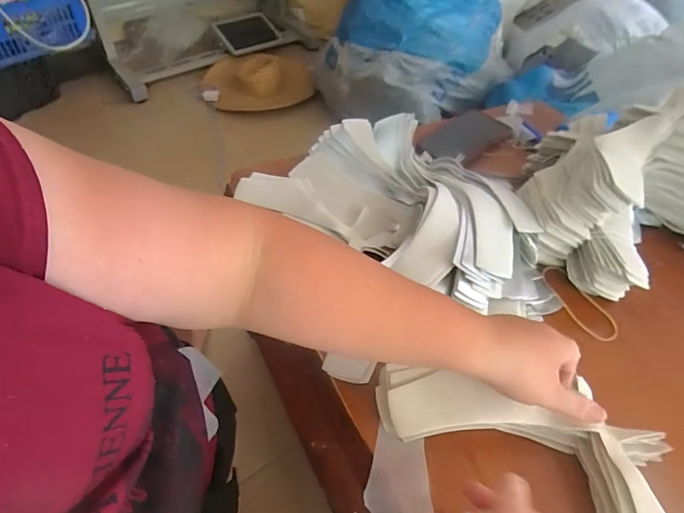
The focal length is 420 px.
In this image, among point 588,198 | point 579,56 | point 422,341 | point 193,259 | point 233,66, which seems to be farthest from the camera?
point 233,66

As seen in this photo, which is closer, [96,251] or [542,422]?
[96,251]

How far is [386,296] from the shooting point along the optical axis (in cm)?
30.5

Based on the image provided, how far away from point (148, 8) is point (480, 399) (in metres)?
1.783

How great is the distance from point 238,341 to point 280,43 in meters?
1.310

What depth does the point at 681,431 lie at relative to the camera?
16.89 inches

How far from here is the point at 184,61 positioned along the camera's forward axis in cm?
159.1

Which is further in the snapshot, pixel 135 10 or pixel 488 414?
pixel 135 10

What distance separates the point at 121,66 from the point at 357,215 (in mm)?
1261

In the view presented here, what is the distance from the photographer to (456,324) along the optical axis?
12.66 inches

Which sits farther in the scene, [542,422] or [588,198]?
[588,198]

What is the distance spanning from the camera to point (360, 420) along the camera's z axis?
39.1 centimetres

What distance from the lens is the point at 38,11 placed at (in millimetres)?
1098

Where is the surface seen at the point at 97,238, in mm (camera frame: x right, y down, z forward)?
(-128, -9, 205)

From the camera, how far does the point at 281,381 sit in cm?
75.8

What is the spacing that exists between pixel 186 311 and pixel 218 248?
49 mm

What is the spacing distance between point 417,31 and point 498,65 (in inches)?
10.55

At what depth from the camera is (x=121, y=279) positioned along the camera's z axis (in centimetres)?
21.9

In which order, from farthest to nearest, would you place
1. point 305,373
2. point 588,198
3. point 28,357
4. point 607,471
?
point 305,373 → point 588,198 → point 607,471 → point 28,357

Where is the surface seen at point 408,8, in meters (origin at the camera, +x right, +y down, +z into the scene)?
(0.175, -0.674, 1.152)

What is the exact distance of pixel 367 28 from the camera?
1.207 meters

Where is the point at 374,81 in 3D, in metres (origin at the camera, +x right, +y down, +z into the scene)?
(0.089, -0.504, 1.211)

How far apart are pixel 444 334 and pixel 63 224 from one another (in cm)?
25.8
